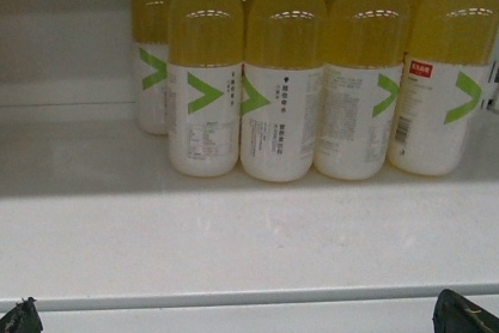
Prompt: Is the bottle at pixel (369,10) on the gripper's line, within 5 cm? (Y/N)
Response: N

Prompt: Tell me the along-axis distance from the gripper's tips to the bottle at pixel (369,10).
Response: 31.9 cm

